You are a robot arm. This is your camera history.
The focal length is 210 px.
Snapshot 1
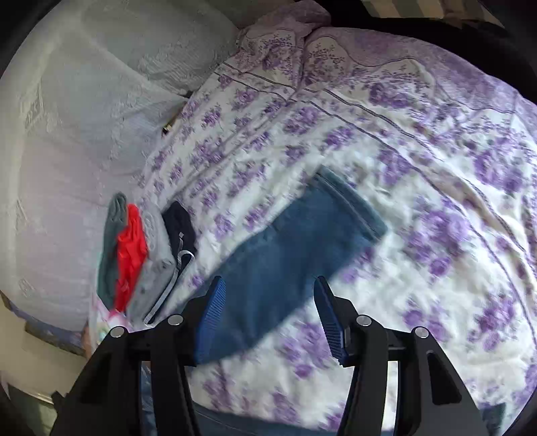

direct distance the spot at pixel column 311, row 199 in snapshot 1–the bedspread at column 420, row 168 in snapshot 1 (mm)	134
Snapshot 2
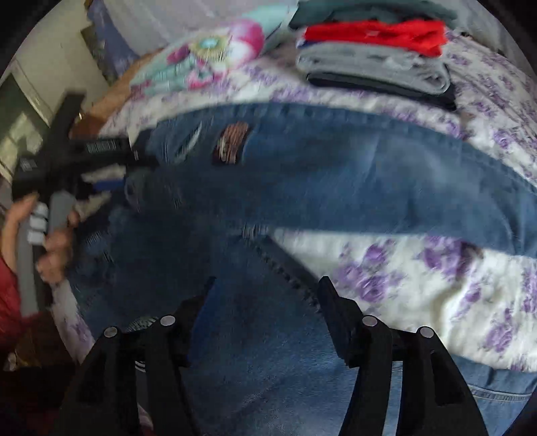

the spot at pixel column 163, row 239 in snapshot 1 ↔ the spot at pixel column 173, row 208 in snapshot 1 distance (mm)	96
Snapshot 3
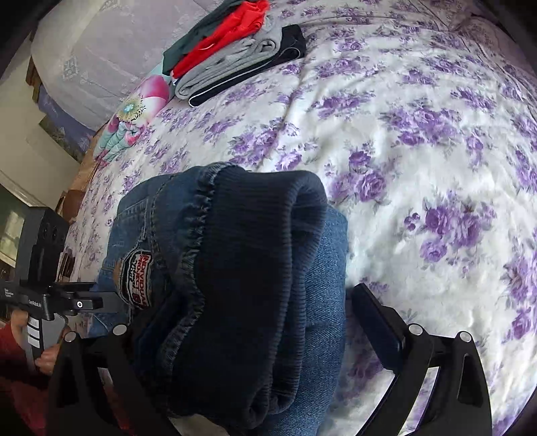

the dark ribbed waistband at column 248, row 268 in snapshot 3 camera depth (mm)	71
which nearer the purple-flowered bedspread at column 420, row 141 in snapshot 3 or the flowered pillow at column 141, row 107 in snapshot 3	purple-flowered bedspread
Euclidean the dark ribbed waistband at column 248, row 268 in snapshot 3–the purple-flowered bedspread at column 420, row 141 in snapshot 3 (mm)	153
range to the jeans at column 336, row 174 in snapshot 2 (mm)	149
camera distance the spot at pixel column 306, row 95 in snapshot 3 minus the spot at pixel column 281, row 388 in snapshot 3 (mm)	135
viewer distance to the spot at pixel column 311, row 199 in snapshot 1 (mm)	245
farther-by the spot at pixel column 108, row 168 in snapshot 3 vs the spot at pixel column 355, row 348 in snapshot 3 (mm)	401
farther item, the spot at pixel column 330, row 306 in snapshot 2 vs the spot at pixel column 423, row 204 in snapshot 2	spot at pixel column 423, row 204 in snapshot 2
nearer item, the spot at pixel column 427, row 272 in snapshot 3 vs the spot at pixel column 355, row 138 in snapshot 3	spot at pixel column 427, row 272 in snapshot 3
